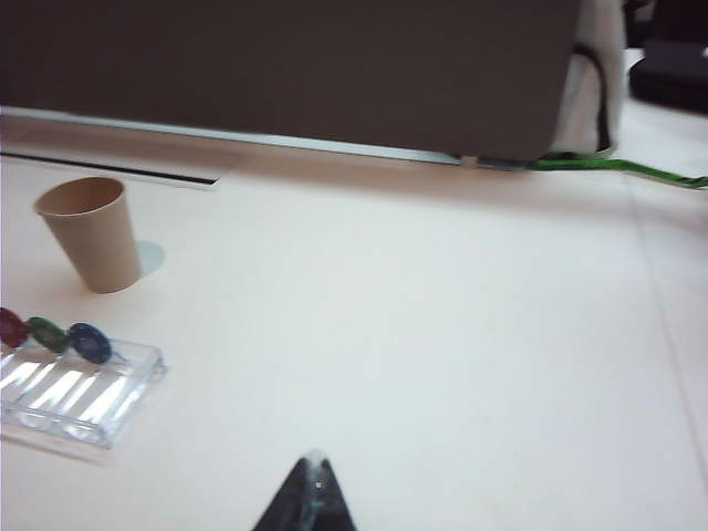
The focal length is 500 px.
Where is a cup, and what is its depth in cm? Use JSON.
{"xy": [92, 232], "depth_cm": 44.3}
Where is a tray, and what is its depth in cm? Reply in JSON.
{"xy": [76, 389], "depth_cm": 39.4}
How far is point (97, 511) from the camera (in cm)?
31.7
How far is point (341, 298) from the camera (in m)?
0.48
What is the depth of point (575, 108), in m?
0.65
